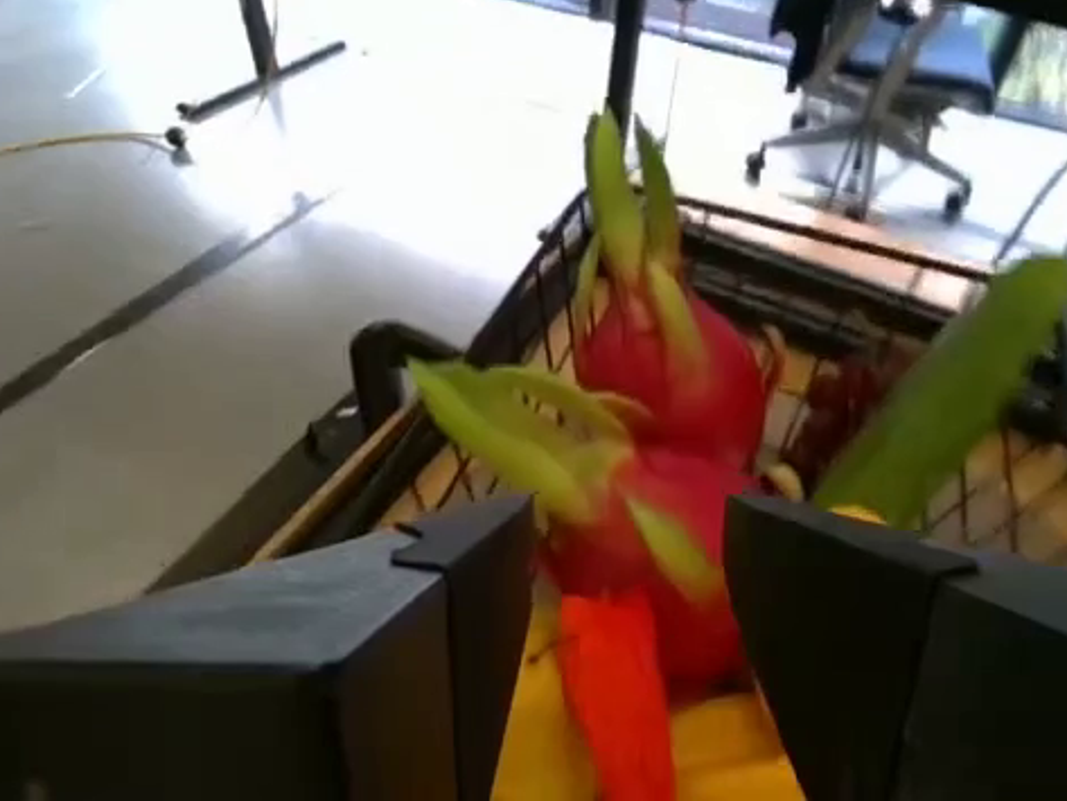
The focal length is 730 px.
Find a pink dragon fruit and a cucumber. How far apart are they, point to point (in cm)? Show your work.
Pink dragon fruit: at (664, 459), depth: about 28.1 cm
Cucumber: at (946, 395), depth: about 29.6 cm
Difference across the image: about 11.9 cm
Depth difference = 29.6 - 28.1 = 1.5 cm
Straight-line distance = sqrt(difference across the image^2 + depth difference^2) = sqrt(11.9^2 + 1.5^2) = 12.0 cm
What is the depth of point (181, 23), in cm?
310.9
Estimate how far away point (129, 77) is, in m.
2.705
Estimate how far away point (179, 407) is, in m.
1.501
